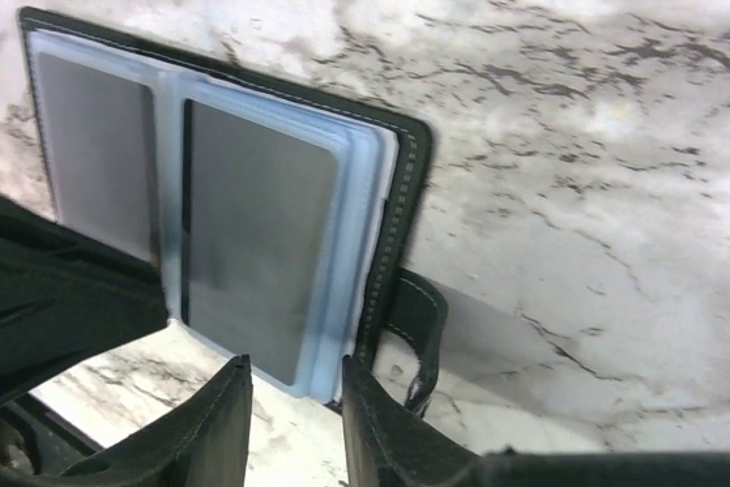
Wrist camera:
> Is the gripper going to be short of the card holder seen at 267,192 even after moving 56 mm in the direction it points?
No.
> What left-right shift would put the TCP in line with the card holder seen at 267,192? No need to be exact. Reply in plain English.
Roughly 8 mm left.
